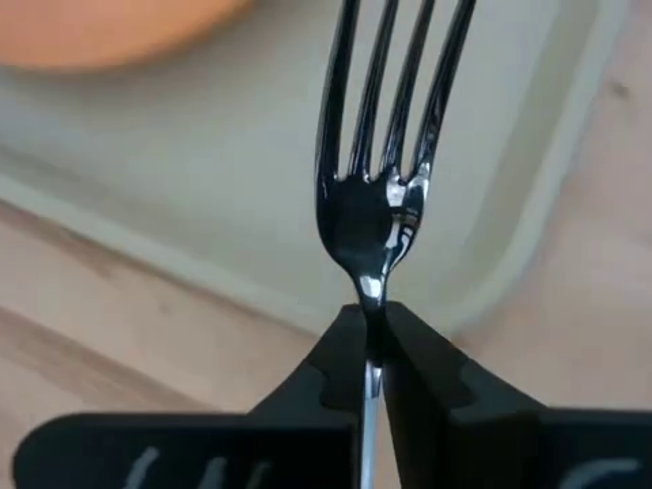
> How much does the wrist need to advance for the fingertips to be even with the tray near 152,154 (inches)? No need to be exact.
About 4 inches.
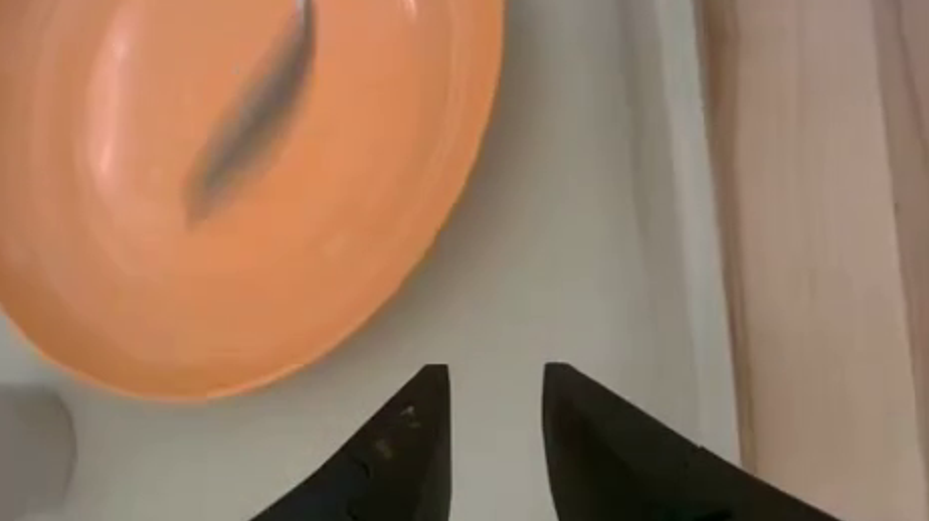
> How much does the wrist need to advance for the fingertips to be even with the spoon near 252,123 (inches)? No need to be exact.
About 7 inches.
